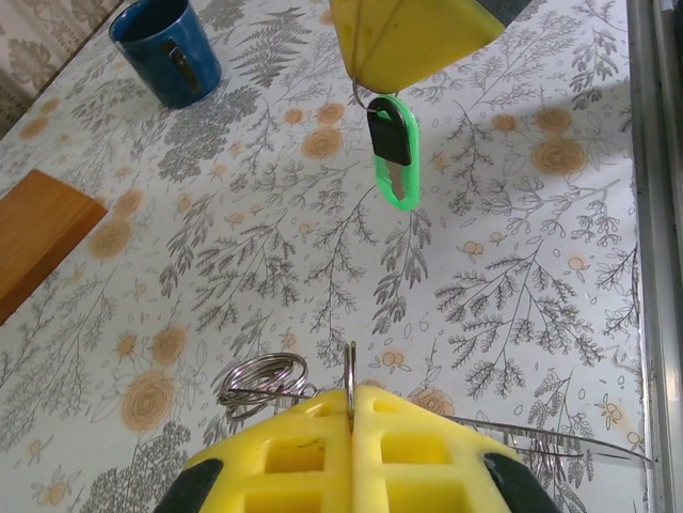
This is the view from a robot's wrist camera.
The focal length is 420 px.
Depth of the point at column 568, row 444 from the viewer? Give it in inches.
8.9 in
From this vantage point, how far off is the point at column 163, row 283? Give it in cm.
34.8 cm
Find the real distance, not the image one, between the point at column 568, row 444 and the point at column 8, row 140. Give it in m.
0.678 m
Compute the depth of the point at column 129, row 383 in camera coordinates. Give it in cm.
30.7 cm
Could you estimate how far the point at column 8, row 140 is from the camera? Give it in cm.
52.6 cm
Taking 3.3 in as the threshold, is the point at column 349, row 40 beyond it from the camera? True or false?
true
